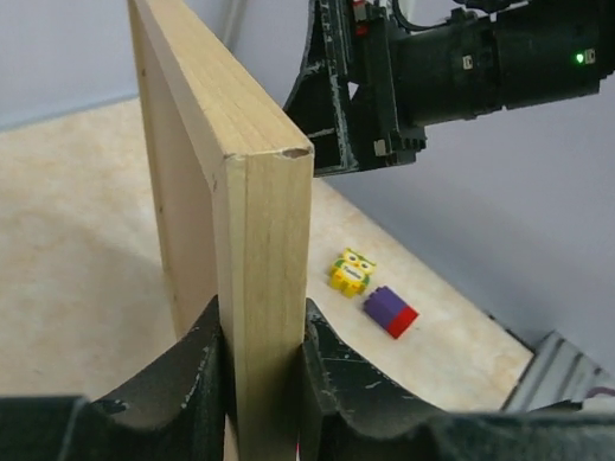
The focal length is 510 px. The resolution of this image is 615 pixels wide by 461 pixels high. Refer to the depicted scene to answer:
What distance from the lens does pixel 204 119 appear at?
10.4 centimetres

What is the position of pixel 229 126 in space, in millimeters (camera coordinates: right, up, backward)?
(-15, 20, -99)

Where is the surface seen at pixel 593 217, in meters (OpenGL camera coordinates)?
(0.367, 0.016, -0.691)

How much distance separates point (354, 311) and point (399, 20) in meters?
0.419

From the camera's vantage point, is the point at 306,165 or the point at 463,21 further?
the point at 463,21

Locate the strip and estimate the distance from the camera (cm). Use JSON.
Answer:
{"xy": [251, 197], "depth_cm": 9.2}

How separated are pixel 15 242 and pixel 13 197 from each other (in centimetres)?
7.5

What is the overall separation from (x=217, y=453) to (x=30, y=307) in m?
0.488

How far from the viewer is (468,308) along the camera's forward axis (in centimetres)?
75.7

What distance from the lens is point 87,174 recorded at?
2.197ft

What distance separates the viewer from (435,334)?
2.283 feet

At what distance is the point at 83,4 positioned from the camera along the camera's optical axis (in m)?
0.672

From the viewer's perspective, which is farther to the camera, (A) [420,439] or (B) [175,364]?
(B) [175,364]

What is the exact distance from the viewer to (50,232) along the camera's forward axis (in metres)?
0.584

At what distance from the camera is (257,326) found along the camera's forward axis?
103 millimetres

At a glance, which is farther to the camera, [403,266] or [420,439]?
[403,266]

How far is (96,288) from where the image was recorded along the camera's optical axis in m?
0.554

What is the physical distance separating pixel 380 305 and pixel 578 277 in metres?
0.290
